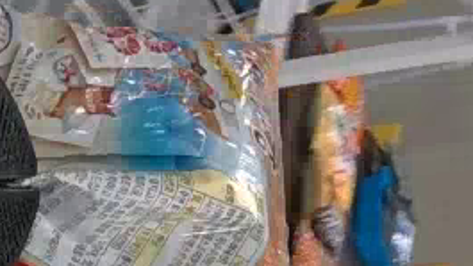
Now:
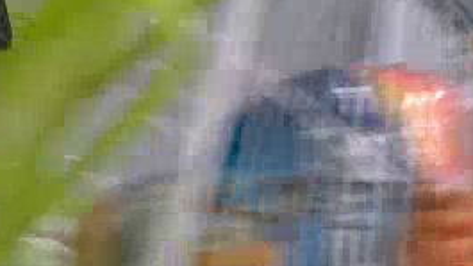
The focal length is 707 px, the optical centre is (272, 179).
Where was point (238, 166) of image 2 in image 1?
out of view
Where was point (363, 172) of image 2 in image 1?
out of view
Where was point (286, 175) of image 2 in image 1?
out of view
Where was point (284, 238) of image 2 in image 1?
out of view
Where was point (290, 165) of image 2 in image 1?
out of view
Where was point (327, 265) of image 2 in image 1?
out of view
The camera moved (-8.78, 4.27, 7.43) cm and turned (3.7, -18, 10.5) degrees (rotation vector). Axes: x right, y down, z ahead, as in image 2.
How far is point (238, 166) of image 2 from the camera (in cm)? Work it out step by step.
In image 1: out of view, so can't triangulate
Depth by eye ≈ 48.2 cm
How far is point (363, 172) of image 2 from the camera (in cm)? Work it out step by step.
In image 1: out of view, so can't triangulate
Depth by eye ≈ 44.6 cm
